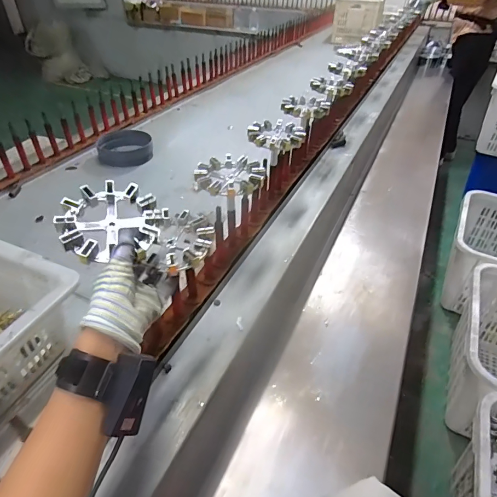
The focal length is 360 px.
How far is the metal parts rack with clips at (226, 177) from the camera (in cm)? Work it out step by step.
Endpoints: (193, 175), (267, 175)
True size ≈ 13.4 cm
Size in the image = 267 − 193 = 74 px
Distance from the camera = focal length × true size ÷ size in the image = 360 × 13.4 ÷ 74 = 65.2 cm
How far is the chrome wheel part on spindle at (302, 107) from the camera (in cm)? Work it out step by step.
Endpoints: (280, 105), (330, 108)
True size ≈ 13.1 cm
Size in the image = √((330 − 280)² + (108 − 105)²) = 50 px
Distance from the camera = focal length × true size ÷ size in the image = 360 × 13.1 ÷ 50 = 94.3 cm
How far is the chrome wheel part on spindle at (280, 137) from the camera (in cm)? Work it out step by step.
Endpoints: (247, 128), (305, 141)
True size ≈ 13.1 cm
Size in the image = √((305 − 247)² + (141 − 128)²) = 59 px
Distance from the camera = focal length × true size ÷ size in the image = 360 × 13.1 ÷ 59 = 79.9 cm
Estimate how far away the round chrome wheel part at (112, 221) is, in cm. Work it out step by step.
Endpoints: (53, 218), (170, 218)
True size ≈ 14.8 cm
Size in the image = 170 − 53 = 117 px
Distance from the camera = focal length × true size ÷ size in the image = 360 × 14.8 ÷ 117 = 45.5 cm
